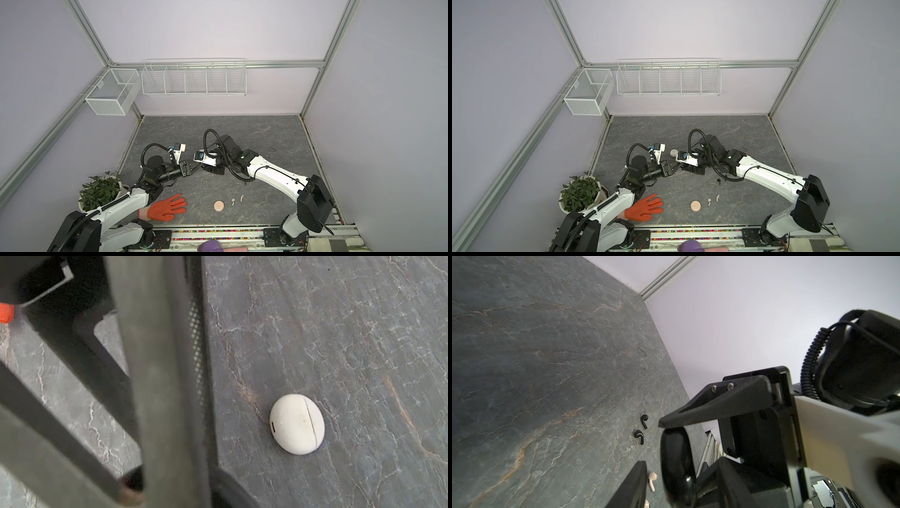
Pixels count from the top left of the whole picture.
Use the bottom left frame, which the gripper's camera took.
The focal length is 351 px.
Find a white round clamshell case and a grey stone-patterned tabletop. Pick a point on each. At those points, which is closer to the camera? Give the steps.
White round clamshell case: at (298, 424), depth ≈ 30.5 cm
Grey stone-patterned tabletop: at (372, 302), depth ≈ 41.1 cm
Comparison: 30.5 < 41.1
Closer: white round clamshell case
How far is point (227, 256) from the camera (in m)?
0.376
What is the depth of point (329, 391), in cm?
35.0
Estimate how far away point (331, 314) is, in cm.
38.7
